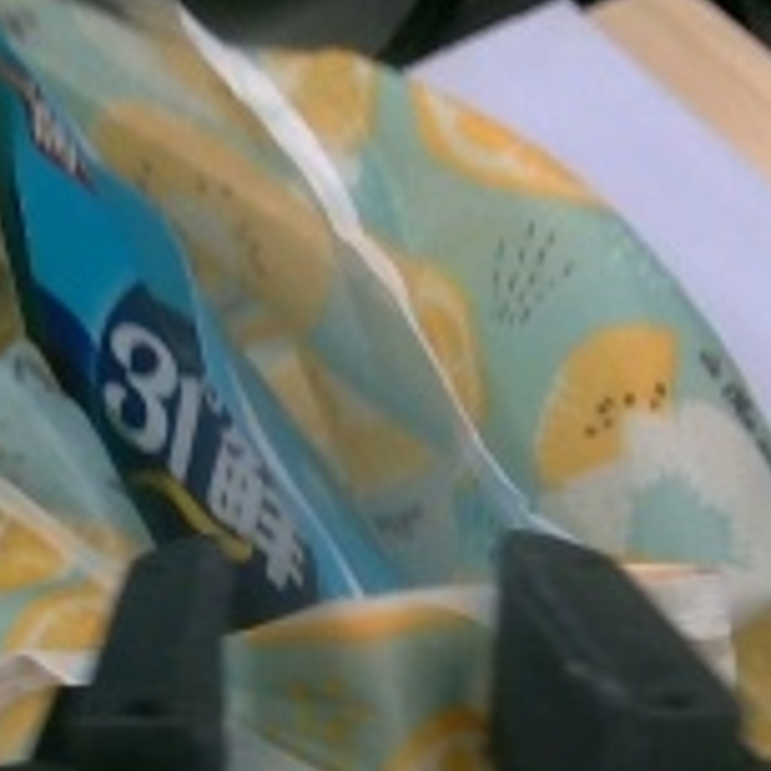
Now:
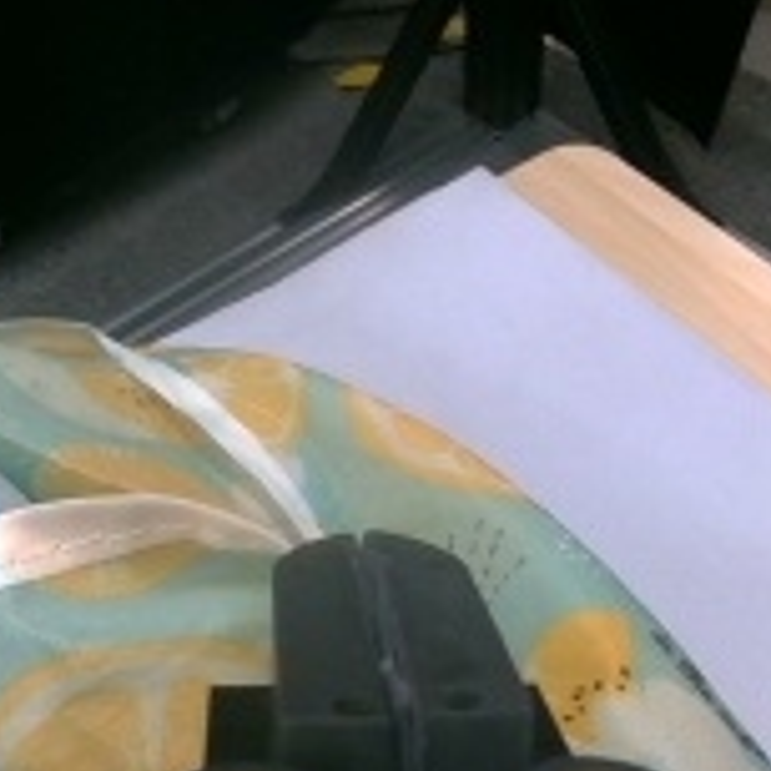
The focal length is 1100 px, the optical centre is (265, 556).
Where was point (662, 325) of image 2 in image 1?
[734, 169]
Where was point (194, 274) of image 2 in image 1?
hidden
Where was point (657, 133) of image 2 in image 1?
[745, 6]
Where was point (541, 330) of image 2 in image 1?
[611, 166]
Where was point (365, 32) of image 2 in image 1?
out of view
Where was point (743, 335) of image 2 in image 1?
out of view
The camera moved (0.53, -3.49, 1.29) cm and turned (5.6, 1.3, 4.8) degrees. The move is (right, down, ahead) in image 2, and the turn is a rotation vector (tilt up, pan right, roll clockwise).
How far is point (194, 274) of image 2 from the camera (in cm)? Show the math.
Same point in image 1: hidden, so can't triangulate
Estimated depth ~ 152.8 cm
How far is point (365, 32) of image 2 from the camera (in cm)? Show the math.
Same point in image 1: out of view, so can't triangulate
Estimated depth ~ 168.7 cm
